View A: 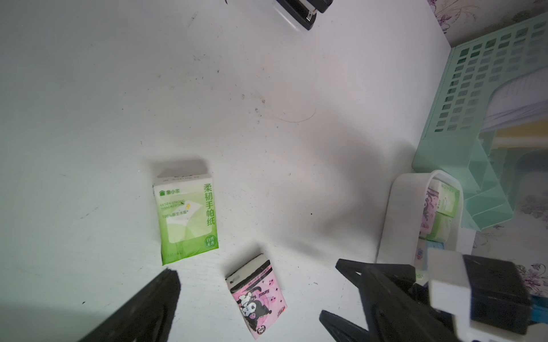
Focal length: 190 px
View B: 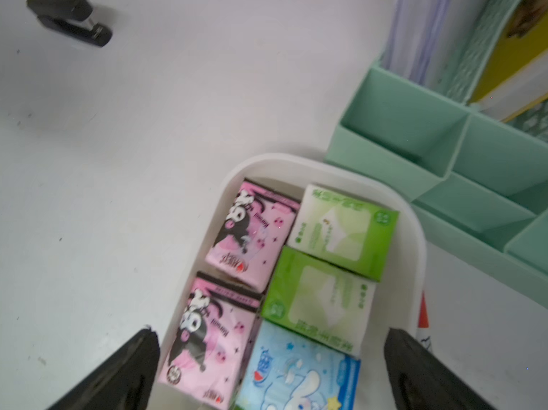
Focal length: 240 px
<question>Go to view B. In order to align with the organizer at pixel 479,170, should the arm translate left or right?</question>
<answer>Right.</answer>
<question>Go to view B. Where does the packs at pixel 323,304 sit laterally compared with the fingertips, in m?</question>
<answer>Roughly 0.040 m to the right.</answer>
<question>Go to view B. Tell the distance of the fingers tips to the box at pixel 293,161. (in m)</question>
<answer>My estimate: 0.135 m.</answer>
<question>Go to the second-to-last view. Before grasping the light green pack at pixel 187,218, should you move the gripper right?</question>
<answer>no</answer>
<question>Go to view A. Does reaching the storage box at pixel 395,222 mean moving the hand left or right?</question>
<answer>From what I can see, right.</answer>
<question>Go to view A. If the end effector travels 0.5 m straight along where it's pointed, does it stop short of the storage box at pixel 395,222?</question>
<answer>no</answer>
